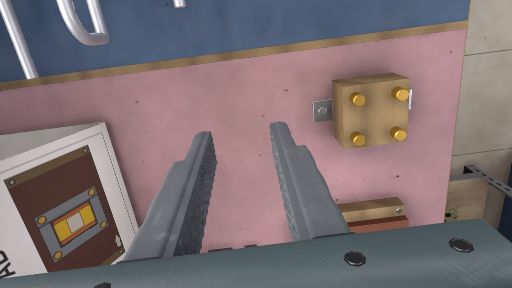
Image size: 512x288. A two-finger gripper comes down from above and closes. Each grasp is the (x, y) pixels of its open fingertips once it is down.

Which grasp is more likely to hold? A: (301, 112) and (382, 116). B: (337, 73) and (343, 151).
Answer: B

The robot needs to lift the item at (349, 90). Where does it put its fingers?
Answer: [[326, 115], [411, 104]]

